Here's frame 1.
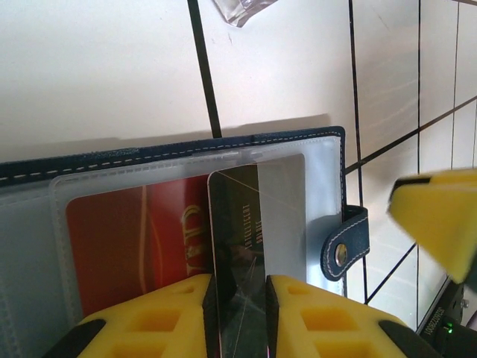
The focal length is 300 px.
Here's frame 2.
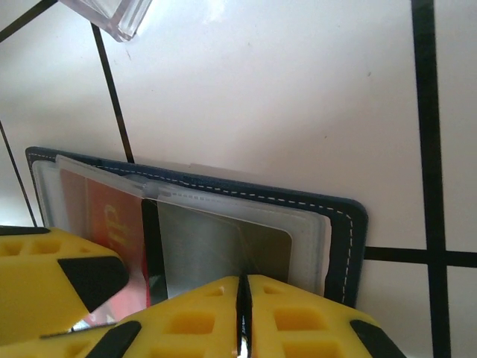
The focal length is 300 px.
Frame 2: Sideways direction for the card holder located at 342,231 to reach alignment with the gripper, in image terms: left.
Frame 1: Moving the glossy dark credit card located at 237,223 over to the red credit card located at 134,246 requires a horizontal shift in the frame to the left.
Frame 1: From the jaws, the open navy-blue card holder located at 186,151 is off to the left as seen in the photo.
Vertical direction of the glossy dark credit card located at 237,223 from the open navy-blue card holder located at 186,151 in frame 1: down
